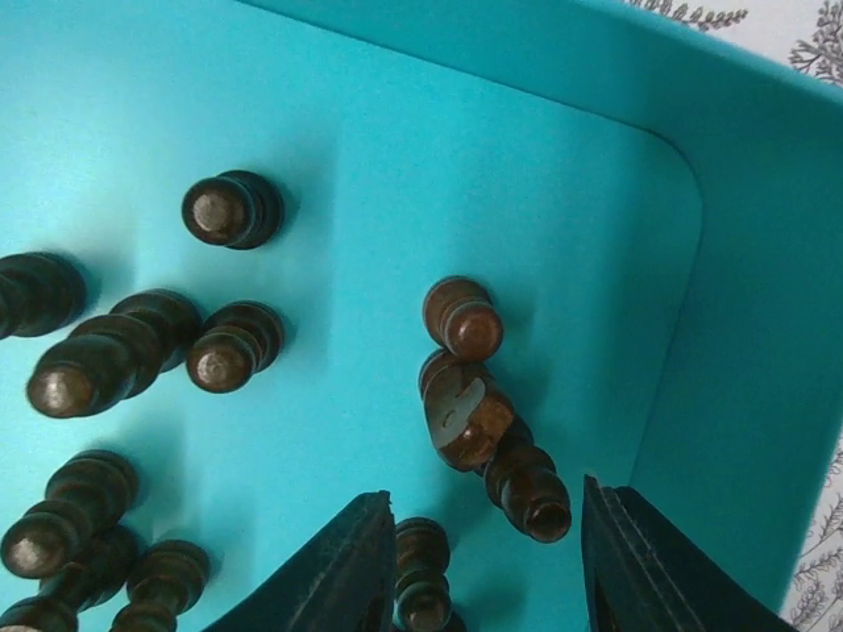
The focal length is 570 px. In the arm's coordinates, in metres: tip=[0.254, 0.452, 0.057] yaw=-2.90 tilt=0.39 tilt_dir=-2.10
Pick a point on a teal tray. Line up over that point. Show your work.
Teal tray: at (543, 145)
Where the gripper would land: (484, 491)
Gap right in the picture ≈ 0.022 m
Gap up in the picture ≈ 0.067 m
Picture right, in the arm's axes = (cos(yaw), sin(yaw)) = (cos(-2.90), sin(-2.90)) = (-0.971, -0.239)
Picture up, in the arm's axes = (-sin(yaw), cos(yaw)) = (0.239, -0.971)
Move = gap right · picture right + gap up · picture up = 0.022 · (-0.971, -0.239) + 0.067 · (0.239, -0.971) = (-0.005, -0.070) m
Target = tip + move = (0.254, 0.452) + (-0.005, -0.070) = (0.249, 0.382) m
Distance to move = √((-0.005)² + (-0.070)²) = 0.070 m
Lined up before the move (within 0.02 m)? 0.070 ≥ 0.02, so no
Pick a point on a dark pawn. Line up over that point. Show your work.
Dark pawn: at (20, 299)
Where the gripper would land: (484, 491)
Gap right in the picture ≈ -0.078 m
Gap up in the picture ≈ 0.039 m
Picture right, in the arm's axes = (cos(yaw), sin(yaw)) = (cos(-2.90), sin(-2.90)) = (-0.971, -0.239)
Picture up, in the arm's axes = (-sin(yaw), cos(yaw)) = (0.239, -0.971)
Move = gap right · picture right + gap up · picture up = -0.078 · (-0.971, -0.239) + 0.039 · (0.239, -0.971) = (0.085, -0.019) m
Target = tip + move = (0.254, 0.452) + (0.085, -0.019) = (0.339, 0.433) m
Distance to move = √(0.085² + (-0.019)²) = 0.087 m
Lined up before the move (within 0.02 m)? 0.087 ≥ 0.02, so no
